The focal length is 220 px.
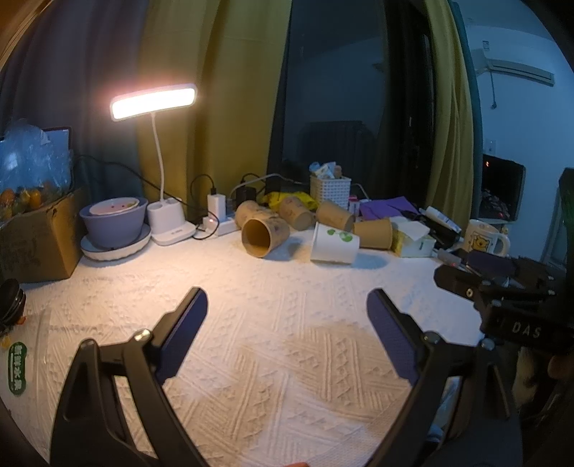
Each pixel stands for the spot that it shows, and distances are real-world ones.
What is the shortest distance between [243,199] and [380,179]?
926 mm

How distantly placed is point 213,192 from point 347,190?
375mm

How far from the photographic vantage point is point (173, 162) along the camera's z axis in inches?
17.25

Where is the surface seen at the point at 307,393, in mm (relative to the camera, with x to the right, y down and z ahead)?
(20, 149, 164)

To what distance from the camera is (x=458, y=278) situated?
118 millimetres

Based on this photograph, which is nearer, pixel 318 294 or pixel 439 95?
pixel 318 294

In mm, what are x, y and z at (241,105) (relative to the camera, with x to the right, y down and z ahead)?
(-108, -313, 469)

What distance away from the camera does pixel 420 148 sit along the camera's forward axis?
3.146 feet

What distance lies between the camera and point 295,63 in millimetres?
568

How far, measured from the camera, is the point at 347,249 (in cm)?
36.9

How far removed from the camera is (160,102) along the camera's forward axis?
276mm

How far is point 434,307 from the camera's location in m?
0.27

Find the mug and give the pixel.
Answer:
(483, 237)

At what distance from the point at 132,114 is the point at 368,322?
1.560 feet

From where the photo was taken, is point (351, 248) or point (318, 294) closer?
point (318, 294)

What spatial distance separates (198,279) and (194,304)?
9.91 inches

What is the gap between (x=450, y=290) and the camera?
125mm

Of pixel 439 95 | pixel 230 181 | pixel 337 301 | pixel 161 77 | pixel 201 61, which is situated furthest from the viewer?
pixel 439 95
